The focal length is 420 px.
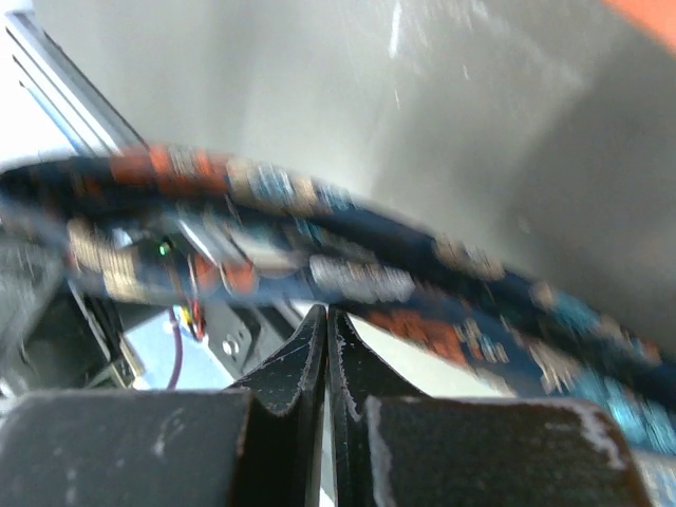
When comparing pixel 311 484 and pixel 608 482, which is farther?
pixel 311 484

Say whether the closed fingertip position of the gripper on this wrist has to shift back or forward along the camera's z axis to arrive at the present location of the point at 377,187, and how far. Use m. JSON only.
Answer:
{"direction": "forward", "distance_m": 0.021}

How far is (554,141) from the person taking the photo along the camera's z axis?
0.12 m

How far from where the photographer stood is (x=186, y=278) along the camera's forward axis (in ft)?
0.34

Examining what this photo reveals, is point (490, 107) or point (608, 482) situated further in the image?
point (490, 107)

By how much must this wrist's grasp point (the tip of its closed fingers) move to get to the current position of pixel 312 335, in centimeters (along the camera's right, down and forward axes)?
(-0.3, 0.0, -4.1)

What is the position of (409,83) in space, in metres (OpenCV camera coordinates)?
(0.024, -0.059, 0.141)

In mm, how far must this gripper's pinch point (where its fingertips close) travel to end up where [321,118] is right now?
83

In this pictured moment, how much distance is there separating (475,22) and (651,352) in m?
0.10

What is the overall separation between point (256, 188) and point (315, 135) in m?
0.08

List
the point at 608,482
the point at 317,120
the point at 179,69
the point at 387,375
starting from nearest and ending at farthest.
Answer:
the point at 608,482 → the point at 387,375 → the point at 317,120 → the point at 179,69

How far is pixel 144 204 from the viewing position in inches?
4.41

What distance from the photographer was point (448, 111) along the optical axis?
0.14 m

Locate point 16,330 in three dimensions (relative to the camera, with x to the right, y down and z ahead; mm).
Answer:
(-90, 21, 115)

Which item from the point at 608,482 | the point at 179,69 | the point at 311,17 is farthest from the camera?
the point at 179,69

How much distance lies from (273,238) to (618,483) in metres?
0.10

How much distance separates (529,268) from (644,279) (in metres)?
0.03

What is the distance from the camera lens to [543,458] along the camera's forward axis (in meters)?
0.03

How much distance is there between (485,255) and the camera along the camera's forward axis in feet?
0.49

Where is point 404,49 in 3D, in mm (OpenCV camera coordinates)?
(22, -69, 137)

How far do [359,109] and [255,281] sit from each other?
0.09 metres

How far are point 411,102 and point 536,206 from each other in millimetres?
54

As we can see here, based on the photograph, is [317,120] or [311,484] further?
[317,120]

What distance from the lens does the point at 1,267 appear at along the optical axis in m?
0.10

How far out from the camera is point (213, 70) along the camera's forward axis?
0.691 feet

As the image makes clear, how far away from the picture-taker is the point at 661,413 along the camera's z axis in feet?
0.34

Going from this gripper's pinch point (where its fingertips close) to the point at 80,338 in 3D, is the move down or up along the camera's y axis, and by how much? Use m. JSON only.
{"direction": "down", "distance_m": 0.032}
